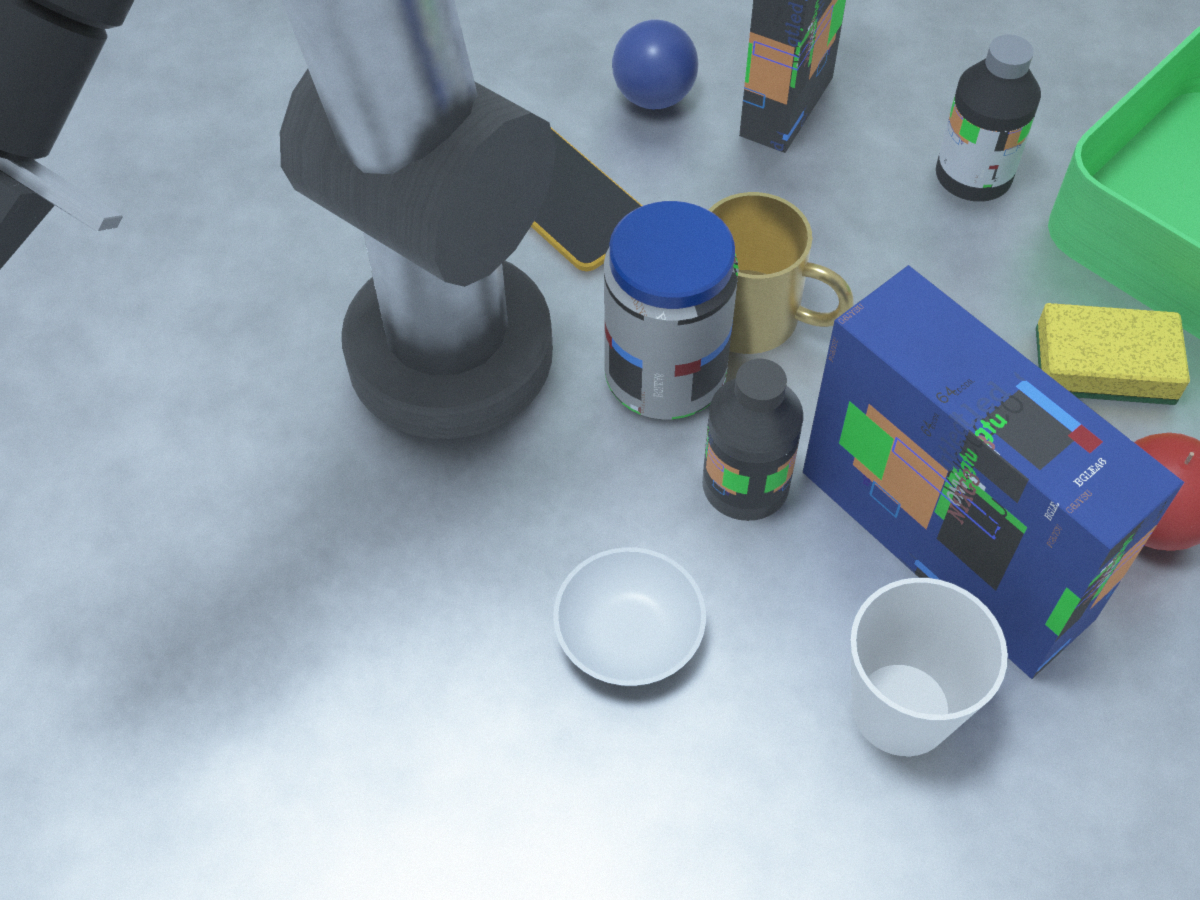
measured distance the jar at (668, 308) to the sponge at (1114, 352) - 12.6 inches
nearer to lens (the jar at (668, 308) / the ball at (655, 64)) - The jar
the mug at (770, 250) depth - 40.3 inches
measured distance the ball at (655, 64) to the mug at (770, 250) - 7.1 inches
